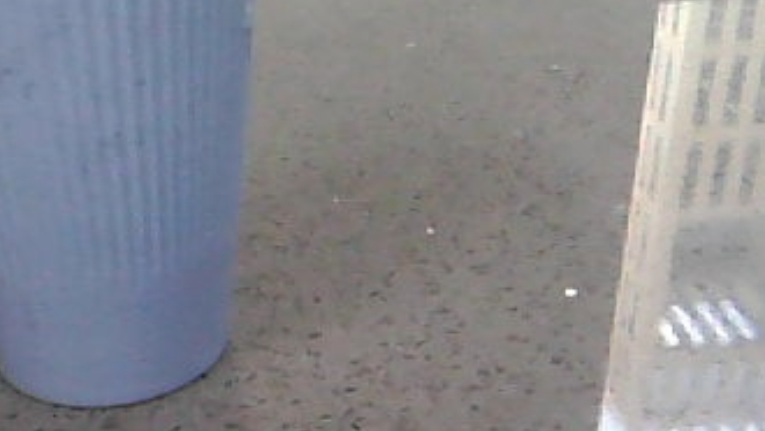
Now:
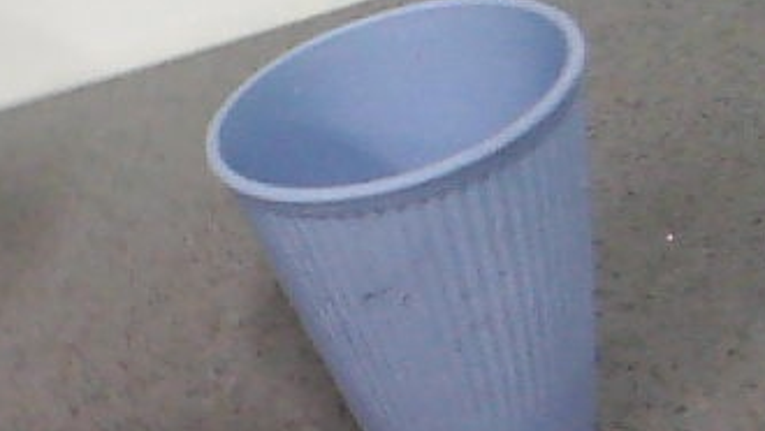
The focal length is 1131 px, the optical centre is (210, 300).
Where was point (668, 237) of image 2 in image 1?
[334, 200]
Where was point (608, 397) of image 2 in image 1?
[248, 320]
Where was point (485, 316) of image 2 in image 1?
[117, 132]
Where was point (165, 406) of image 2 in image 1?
out of view
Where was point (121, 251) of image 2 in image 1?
out of view
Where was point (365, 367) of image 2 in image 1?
out of view
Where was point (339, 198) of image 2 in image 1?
out of view
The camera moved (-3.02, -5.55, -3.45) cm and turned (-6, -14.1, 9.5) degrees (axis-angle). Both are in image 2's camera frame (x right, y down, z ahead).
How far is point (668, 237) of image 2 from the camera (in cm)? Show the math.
In image 1: (334, 200)
Lens distortion: small
Corrected for the turn = (334, 200) rotated by (6, 14.1, -9.5) degrees = (603, 25)
Disparity in y = 25 - 237 = -212 px
Pixels from centre = 25 - 300 = -275 px
Depth = (focal length * move down - pixels from centre * move ahead) / disparity = (1131 * (-5.55) - (-275) * (-3.45)) / (-212) = (-6277.05 - 948.75) / (-212) = -7225.8 / (-212) = 34.1 cm
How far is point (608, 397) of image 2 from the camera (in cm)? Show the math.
In image 1: (248, 320)
Lens distortion: small
Corrected for the turn = (248, 320) rotated by (6, 14.1, -9.5) degrees = (527, 169)
Disparity in y = 169 - 397 = -228 px
Pixels from centre = 169 - 300 = -131 px
Depth = (focal length * move down - pixels from centre * move ahead) / disparity = (1131 * (-5.55) - (-131) * (-3.45)) / (-228) = (-6277.05 - 451.95) / (-228) = -6729 / (-228) = 29.5 cm
